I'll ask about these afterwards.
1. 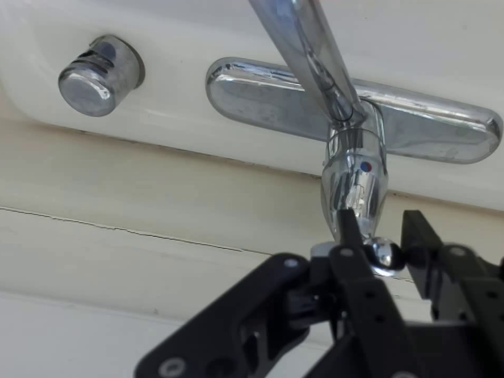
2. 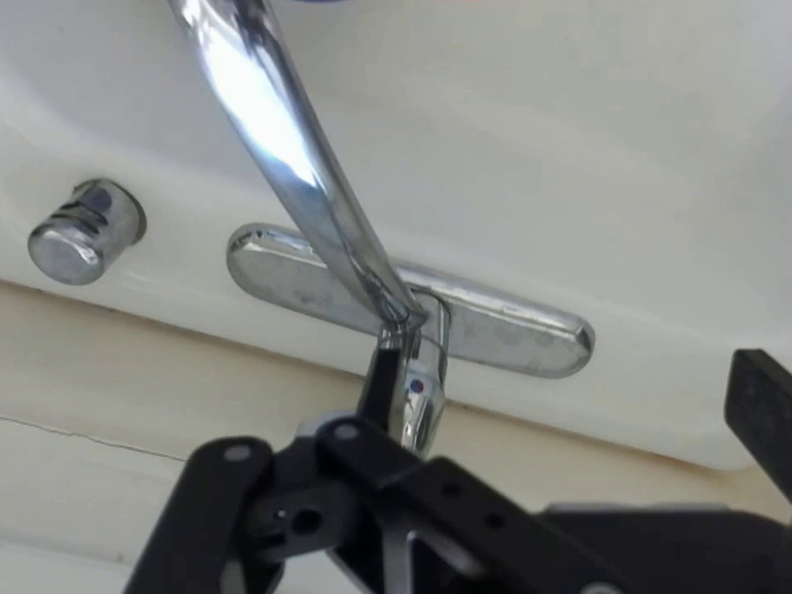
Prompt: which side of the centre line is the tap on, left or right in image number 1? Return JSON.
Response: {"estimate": "right"}

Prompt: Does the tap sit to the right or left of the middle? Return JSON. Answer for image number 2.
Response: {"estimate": "left"}

